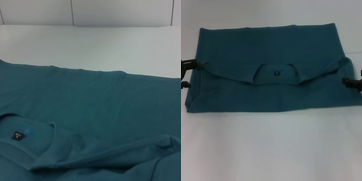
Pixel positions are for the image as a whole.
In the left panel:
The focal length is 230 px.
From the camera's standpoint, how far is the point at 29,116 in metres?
0.42

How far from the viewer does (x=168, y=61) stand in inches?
23.07

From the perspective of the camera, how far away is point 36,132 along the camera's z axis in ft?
1.14

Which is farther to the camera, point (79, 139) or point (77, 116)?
point (77, 116)

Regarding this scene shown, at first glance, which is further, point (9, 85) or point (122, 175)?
point (9, 85)

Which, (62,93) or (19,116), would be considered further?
(62,93)

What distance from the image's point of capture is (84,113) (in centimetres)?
41.7

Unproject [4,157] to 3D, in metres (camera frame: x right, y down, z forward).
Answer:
(-0.121, 0.094, 0.320)

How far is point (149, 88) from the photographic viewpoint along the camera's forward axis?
475 mm

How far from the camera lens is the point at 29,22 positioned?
1.05 metres

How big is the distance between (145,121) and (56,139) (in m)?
0.15

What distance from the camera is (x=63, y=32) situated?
90.0 cm

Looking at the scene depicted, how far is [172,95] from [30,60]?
41.1 cm

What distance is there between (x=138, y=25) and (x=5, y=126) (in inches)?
26.59

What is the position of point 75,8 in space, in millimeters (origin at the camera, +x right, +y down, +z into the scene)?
(-62, -335, 932)

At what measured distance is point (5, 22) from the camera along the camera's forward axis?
1.10 m

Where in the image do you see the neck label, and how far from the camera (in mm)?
(17, 135), 344 mm

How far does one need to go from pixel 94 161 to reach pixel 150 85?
0.26 meters
